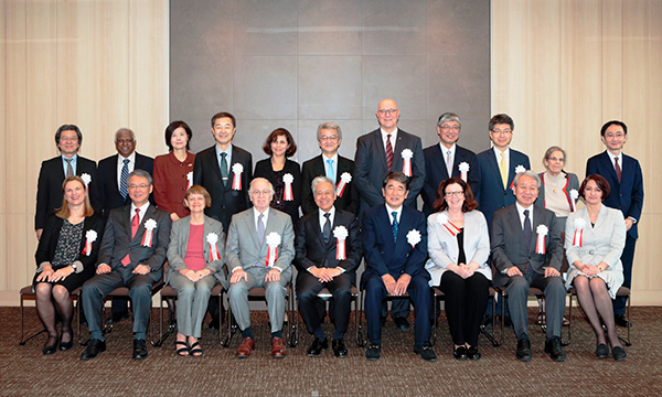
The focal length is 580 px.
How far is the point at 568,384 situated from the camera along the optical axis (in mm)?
3627

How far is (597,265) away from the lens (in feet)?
14.9

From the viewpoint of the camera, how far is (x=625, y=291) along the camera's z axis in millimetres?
4508

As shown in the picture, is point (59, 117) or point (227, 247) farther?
point (59, 117)

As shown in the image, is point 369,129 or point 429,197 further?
point 369,129

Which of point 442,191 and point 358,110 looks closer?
point 442,191

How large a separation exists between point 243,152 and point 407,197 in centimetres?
152

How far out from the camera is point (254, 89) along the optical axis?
20.4 feet

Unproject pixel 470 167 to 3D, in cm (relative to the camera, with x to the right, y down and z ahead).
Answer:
(124, -28, 516)

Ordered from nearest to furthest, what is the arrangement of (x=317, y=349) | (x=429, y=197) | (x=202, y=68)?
(x=317, y=349) < (x=429, y=197) < (x=202, y=68)

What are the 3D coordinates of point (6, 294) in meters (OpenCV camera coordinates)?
(-3.54, 1.05, 6.34)

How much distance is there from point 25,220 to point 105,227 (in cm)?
215

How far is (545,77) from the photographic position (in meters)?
6.33

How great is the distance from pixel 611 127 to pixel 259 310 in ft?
12.7

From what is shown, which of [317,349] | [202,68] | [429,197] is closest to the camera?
[317,349]

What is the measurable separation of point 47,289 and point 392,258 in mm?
2642

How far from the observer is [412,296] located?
441 cm

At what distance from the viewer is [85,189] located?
4777 mm

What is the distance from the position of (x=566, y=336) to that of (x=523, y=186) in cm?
136

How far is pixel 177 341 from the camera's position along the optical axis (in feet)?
14.2

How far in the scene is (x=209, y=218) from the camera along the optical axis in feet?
15.5

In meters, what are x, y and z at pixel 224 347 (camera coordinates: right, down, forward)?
(-0.83, 1.16, 4.51)

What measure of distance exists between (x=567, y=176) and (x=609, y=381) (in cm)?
218
